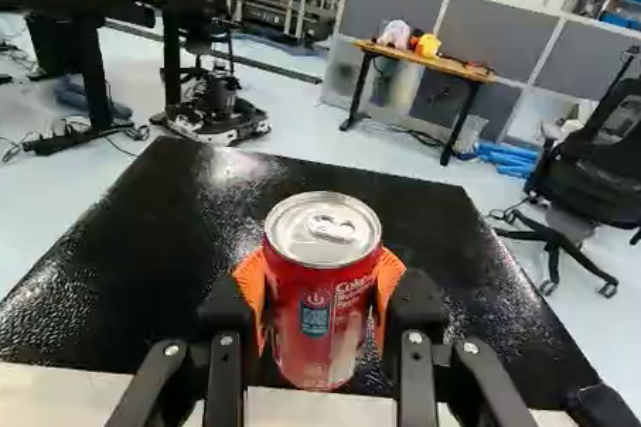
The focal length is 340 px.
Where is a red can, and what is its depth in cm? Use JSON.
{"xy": [321, 235], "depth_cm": 16.2}
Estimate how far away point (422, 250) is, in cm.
38.1
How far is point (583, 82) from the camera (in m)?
2.568
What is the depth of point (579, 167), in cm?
157.1
